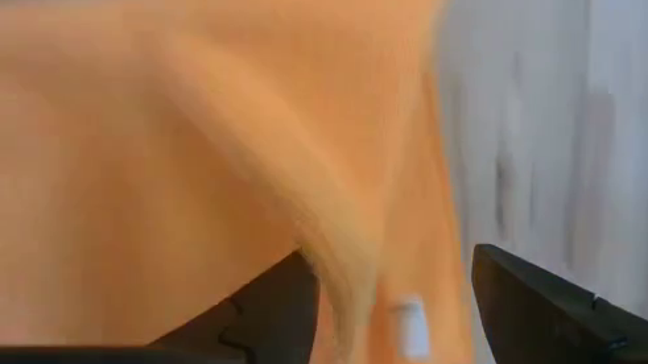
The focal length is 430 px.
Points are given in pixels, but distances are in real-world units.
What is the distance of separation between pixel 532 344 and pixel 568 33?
0.18 metres

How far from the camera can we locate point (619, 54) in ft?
0.69

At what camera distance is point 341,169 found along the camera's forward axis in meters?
0.15

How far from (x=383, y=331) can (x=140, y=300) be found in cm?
8.3

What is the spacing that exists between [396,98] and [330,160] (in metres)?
0.04

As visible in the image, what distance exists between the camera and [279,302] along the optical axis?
73 millimetres

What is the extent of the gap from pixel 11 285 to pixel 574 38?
240 millimetres

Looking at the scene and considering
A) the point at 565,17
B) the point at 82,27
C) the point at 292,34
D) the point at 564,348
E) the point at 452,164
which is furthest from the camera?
the point at 565,17

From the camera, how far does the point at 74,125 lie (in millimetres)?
120

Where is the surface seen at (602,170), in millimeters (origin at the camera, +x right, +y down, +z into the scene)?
(143, -6, 209)

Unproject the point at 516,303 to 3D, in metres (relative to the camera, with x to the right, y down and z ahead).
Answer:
(0.037, 0.024, 0.080)

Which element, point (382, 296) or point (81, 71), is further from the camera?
point (382, 296)

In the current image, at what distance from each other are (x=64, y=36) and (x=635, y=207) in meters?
0.27

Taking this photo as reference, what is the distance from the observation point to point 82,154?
0.400 ft

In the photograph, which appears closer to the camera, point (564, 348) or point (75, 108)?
point (564, 348)

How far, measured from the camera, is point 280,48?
141 mm

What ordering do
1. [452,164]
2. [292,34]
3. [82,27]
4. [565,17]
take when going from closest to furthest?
[82,27]
[292,34]
[452,164]
[565,17]

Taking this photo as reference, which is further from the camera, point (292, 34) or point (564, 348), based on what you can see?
point (292, 34)

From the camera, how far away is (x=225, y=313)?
69 millimetres

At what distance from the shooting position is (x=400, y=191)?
0.537 feet

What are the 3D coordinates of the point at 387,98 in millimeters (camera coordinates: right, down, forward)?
(23, -31, 156)

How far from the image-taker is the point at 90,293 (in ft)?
0.41

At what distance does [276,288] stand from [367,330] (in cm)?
8.5
